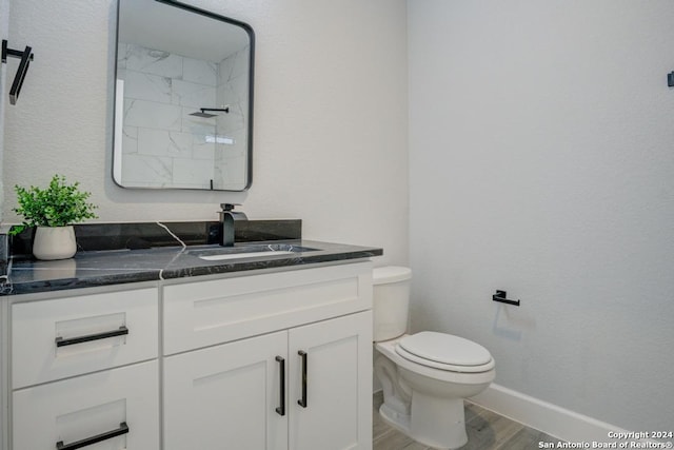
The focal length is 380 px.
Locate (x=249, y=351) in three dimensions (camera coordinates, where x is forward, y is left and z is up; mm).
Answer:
(1168, 268, -385)

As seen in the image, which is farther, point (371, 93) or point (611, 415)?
point (371, 93)

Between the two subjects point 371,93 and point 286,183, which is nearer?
point 286,183

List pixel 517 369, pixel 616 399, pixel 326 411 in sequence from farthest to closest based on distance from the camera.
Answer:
pixel 517 369, pixel 616 399, pixel 326 411

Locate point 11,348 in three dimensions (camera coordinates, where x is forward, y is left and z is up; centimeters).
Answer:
(81, 69, -26)

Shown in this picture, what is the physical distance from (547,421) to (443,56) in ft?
6.67

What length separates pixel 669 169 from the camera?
1.51 meters

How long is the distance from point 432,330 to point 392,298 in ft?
1.78

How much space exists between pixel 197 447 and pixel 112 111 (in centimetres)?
120

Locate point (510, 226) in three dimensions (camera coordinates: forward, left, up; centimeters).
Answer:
(199, -90, -1)

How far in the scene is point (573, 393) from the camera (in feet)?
5.83

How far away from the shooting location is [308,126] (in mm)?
1979

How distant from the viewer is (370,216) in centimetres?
226

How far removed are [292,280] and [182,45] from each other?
110 centimetres

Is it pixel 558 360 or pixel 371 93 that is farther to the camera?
pixel 371 93

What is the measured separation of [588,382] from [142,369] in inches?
72.1

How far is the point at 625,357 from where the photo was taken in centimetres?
163

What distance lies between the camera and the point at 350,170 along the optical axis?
2.17m

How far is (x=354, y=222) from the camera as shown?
2191 mm

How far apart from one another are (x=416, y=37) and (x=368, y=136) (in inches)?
30.4

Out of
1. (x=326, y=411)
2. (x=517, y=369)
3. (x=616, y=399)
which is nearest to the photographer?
(x=326, y=411)

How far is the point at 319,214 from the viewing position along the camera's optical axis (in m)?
2.03

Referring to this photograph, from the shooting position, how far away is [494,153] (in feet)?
6.72
